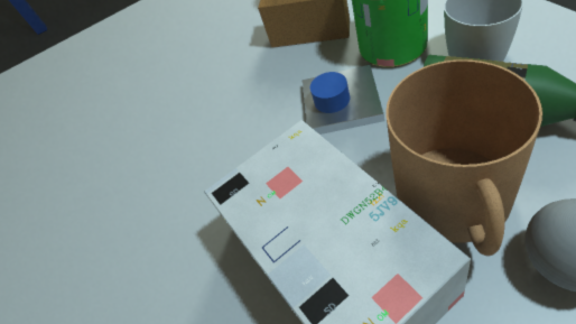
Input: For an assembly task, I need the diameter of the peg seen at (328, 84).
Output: 3.6 centimetres
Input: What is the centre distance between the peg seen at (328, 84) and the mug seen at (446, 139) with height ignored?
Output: 14.7 centimetres
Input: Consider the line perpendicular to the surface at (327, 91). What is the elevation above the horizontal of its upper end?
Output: 89 deg
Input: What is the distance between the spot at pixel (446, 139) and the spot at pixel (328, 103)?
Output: 11.1 centimetres
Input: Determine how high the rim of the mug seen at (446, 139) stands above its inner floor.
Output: 9.5 centimetres
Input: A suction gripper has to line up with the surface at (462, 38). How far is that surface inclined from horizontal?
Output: 86 deg
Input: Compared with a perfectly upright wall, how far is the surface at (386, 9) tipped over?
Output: 0 deg
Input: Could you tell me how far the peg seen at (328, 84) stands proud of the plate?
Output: 2.1 centimetres
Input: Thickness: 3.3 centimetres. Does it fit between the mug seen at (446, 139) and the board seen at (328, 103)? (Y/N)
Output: Y
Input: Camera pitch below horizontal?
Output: 50 deg
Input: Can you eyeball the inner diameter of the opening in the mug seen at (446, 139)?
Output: 8.8 centimetres
